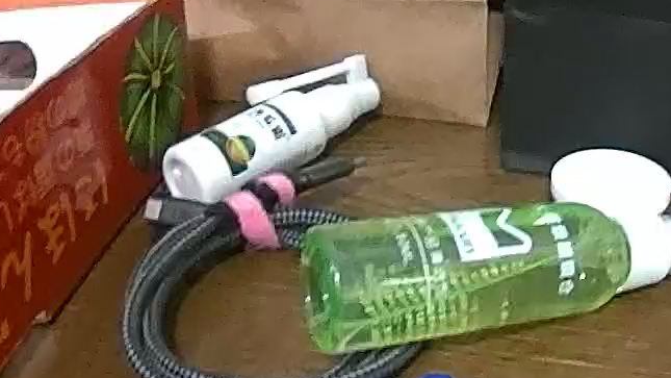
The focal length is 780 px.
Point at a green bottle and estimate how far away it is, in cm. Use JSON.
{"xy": [383, 282], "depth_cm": 18.8}
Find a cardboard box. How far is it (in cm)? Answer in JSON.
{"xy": [25, 211], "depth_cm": 20.8}
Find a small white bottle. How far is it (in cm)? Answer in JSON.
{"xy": [285, 132], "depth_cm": 28.8}
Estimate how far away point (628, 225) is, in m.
0.227
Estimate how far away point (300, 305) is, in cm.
23.9
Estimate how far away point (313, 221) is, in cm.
25.3
